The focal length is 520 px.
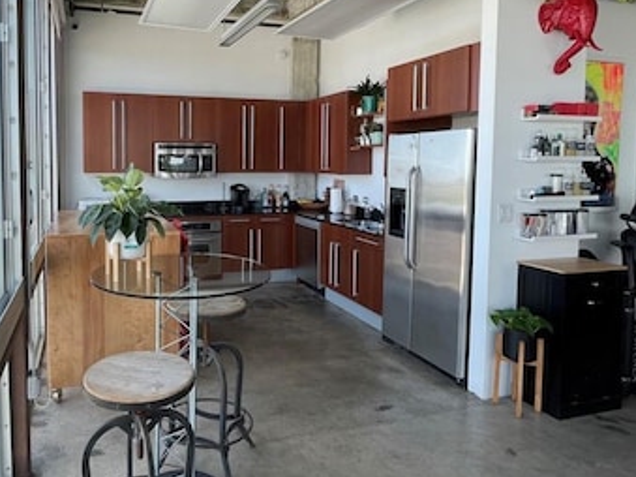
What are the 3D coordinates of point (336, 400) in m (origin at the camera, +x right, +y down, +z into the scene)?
(0.08, 1.05, 3.67)

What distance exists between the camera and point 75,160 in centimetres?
576

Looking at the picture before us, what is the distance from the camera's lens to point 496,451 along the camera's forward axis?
3235 millimetres

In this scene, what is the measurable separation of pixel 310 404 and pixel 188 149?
3.53 metres

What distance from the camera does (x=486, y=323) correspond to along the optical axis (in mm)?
3815

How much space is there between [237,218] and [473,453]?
3.74 m

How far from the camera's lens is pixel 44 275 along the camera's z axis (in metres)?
3.28

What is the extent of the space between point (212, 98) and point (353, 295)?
2.84 m

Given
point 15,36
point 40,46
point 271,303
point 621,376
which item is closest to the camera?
point 15,36

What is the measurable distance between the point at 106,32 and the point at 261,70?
2029mm

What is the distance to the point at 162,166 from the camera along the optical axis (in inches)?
231

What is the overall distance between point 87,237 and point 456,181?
2.56 metres

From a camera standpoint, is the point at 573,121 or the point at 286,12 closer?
the point at 573,121

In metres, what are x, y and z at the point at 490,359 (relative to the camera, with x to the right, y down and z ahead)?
(1.09, 0.77, 3.86)

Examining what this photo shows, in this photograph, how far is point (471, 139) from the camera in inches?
147

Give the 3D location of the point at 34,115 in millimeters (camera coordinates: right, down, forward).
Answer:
(-1828, -791, 3049)

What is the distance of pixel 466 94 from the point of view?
3.97 m

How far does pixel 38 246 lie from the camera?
3.12 meters

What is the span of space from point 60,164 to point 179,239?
3.01 metres

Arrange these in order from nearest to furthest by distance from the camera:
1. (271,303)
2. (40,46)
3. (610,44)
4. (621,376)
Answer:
(40,46)
(621,376)
(610,44)
(271,303)

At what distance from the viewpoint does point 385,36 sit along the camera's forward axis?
220 inches

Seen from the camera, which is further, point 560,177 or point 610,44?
point 610,44

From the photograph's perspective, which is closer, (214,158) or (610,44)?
(610,44)
